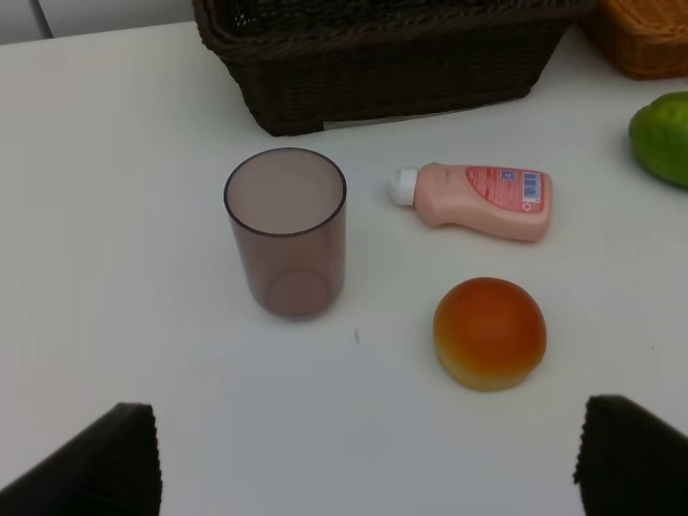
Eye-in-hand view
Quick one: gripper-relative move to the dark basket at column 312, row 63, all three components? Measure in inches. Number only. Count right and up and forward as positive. -1.1, 0.9, 15.0
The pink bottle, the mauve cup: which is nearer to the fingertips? mauve cup
